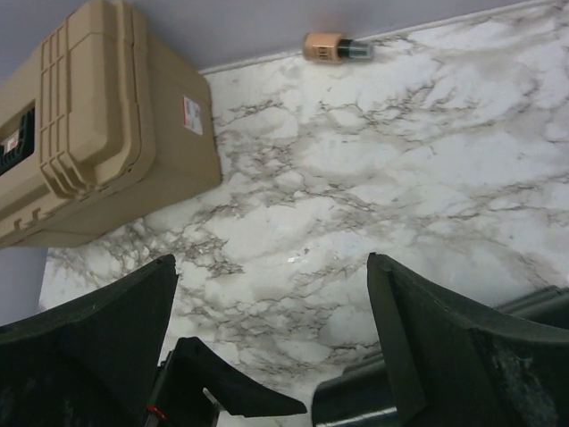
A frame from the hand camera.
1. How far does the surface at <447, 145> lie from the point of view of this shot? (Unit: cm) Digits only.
39.6
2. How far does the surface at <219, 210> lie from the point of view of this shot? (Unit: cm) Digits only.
55.1
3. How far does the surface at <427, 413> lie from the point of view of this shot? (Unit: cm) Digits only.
8.8
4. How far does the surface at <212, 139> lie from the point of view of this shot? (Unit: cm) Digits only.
55.7
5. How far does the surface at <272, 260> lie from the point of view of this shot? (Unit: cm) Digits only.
48.8
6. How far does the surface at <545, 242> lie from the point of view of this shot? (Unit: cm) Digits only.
33.6
